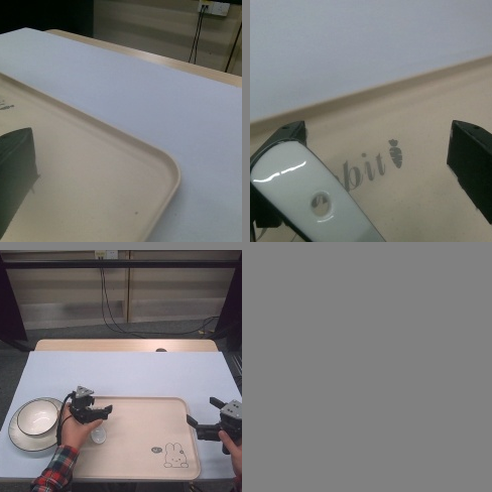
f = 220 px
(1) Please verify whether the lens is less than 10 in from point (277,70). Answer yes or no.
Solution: yes
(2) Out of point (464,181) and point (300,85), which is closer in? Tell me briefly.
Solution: Point (464,181), I think.
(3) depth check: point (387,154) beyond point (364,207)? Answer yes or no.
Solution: yes
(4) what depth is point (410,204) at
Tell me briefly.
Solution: Close to 5.0 in.
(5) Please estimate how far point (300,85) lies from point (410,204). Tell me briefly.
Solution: They're about 4.4 in apart.
